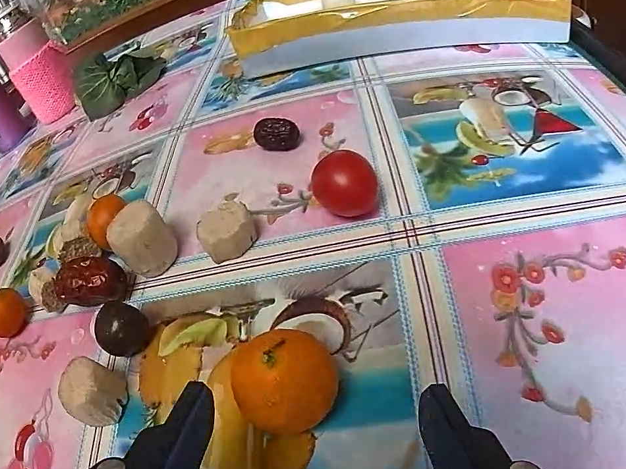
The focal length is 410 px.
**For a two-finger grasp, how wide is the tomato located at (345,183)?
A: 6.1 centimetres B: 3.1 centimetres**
B: 3.1 centimetres

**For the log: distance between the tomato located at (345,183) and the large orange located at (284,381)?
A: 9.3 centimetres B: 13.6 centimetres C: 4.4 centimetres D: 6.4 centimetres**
A: 9.3 centimetres

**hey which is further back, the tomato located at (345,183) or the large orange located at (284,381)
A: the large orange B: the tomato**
B: the tomato

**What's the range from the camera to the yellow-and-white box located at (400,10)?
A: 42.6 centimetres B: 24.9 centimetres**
B: 24.9 centimetres

